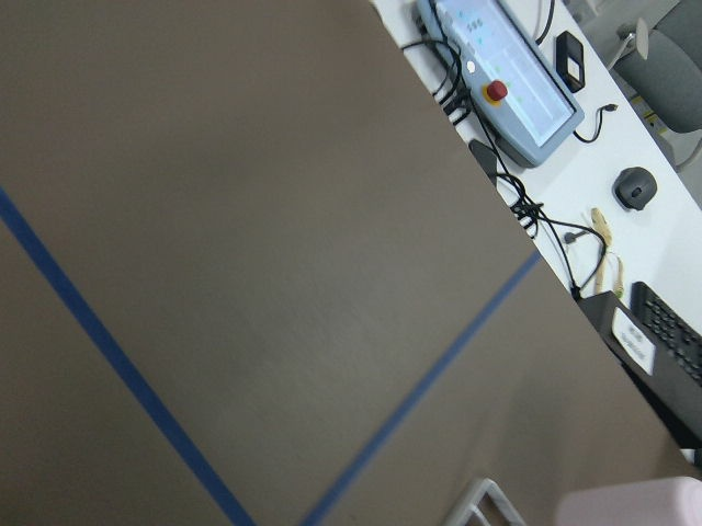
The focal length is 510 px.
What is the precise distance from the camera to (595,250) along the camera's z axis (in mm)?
788

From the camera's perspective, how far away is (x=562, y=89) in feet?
2.768

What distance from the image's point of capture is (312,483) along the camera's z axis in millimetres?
335

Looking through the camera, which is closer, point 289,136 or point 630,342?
point 289,136

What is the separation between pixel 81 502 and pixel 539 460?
0.360 m

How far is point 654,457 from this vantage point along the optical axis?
53.5 centimetres

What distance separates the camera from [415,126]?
508 millimetres

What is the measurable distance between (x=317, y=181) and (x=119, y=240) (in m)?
0.164

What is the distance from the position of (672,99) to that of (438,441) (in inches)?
74.08

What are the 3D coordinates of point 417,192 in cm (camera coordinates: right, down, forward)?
(6.1, -6.5, 47.9)

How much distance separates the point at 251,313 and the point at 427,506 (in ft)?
0.631

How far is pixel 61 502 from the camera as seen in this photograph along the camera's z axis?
263 mm

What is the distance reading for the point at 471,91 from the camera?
71.0cm

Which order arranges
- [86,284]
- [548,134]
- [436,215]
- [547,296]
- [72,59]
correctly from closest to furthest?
[86,284], [72,59], [436,215], [547,296], [548,134]

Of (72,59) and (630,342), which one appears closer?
(72,59)

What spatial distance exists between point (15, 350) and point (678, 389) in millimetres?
743

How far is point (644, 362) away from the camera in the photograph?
64.9 cm

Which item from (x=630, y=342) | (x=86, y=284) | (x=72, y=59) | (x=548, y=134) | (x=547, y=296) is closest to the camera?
(x=86, y=284)

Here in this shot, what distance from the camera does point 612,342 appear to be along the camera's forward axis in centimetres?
62.7

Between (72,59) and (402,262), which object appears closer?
(72,59)

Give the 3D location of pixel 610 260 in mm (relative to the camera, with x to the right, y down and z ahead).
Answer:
(407, -2, 800)

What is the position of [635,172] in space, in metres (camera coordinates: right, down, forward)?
(0.505, -0.158, 0.902)

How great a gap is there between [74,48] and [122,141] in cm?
7.4
